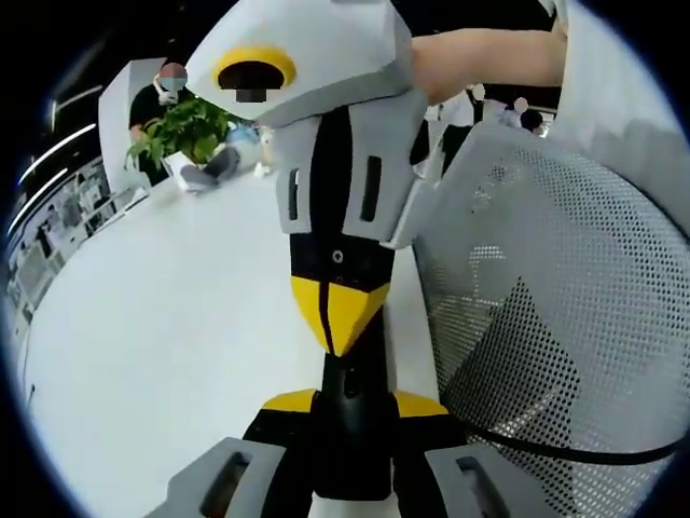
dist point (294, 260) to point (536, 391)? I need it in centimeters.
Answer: 16.1
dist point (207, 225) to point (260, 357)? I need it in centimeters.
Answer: 27.5
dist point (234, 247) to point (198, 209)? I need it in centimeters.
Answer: 22.0
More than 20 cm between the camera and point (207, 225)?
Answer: yes
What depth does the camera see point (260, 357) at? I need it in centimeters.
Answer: 14.6
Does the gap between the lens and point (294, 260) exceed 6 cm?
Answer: yes
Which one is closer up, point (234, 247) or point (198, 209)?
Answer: point (234, 247)
